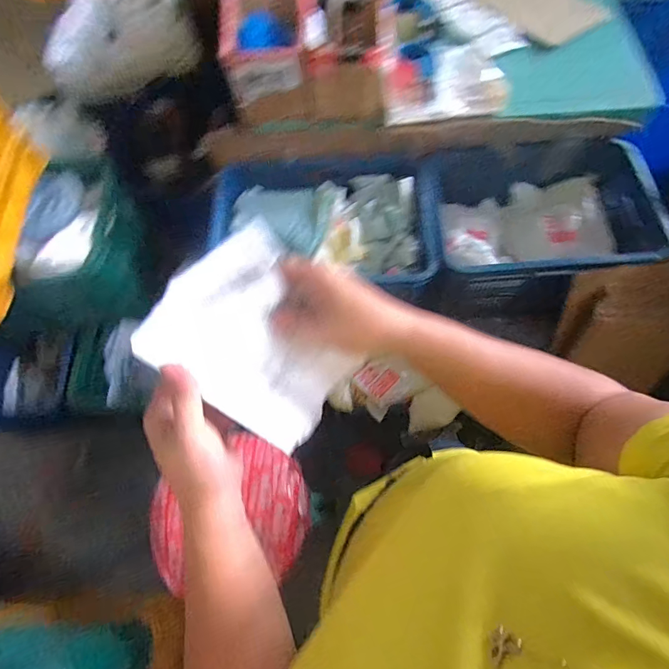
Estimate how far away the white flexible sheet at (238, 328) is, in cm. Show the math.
Edges: (171, 279), (330, 395)
Physical span ≈ 16.8 cm
Span in the image = √((330 − 171)² + (395 − 279)²) = 197 px
Focal length ≈ 400 px
Depth = focal length × physical span ÷ span in the image = 400 × 16.8 ÷ 197 = 34.1 cm
